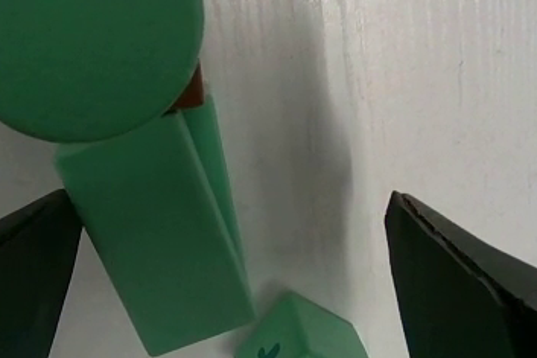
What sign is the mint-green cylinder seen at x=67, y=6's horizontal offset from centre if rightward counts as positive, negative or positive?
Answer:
negative
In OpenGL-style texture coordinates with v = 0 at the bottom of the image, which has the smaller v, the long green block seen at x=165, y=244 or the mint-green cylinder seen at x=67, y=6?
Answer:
the long green block
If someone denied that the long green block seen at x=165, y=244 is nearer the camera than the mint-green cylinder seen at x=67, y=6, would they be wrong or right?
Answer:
right
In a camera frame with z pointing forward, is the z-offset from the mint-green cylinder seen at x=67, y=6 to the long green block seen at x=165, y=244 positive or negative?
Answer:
positive
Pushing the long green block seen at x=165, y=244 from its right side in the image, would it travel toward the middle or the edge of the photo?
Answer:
the edge
